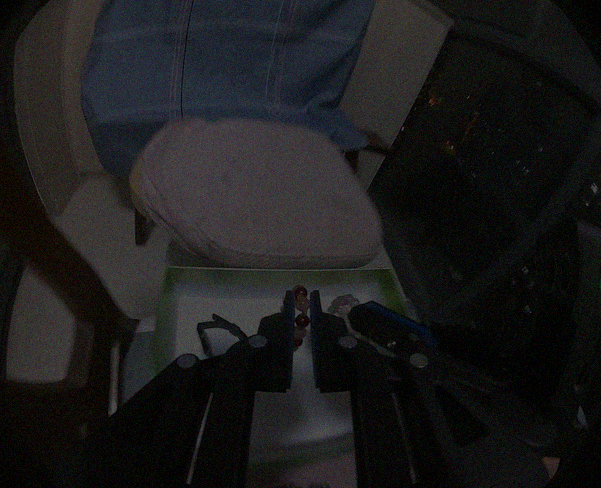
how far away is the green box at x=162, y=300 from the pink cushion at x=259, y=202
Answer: 6.7in
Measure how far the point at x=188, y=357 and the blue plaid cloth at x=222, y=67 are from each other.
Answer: 31.1in
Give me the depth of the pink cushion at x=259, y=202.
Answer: 11.6in
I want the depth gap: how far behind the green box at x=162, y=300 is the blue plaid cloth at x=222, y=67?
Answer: 14.0in
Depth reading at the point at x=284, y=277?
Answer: 10.2in
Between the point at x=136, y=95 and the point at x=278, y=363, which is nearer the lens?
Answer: The point at x=278, y=363
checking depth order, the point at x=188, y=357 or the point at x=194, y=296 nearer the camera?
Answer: The point at x=188, y=357
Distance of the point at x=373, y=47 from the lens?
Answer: 23.9in
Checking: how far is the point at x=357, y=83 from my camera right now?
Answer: 28.6in
